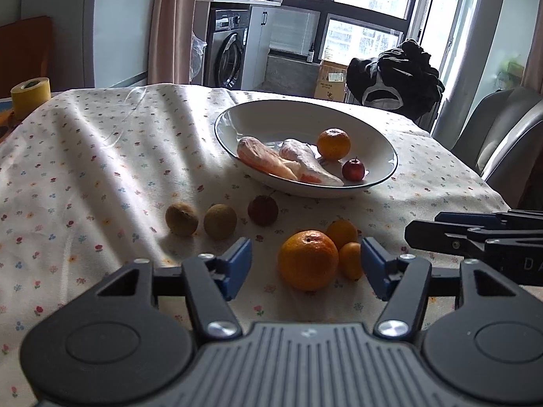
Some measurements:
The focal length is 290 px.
I'm about to grab the dark red fruit at pixel (x=263, y=210). How wide is it in cm? Roughly is fine.
3 centimetres
Can you tell me whether the small red fruit at pixel (x=353, y=169) or the dark red fruit at pixel (x=263, y=210) is closer to the camera?
[A] the dark red fruit
[B] the small red fruit
A
Depth check: which is nearer the camera, the black garment at pixel (x=394, y=78) or the white bowl at pixel (x=350, y=120)?
[A] the black garment
[B] the white bowl
B
